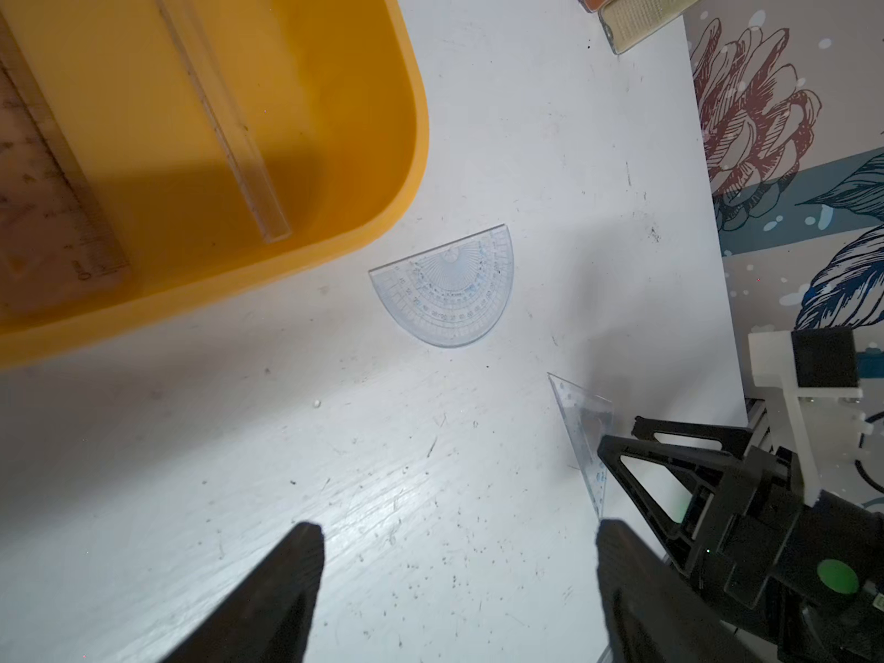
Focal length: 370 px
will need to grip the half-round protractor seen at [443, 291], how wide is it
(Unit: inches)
2.2in
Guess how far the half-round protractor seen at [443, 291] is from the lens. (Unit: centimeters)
21.5cm
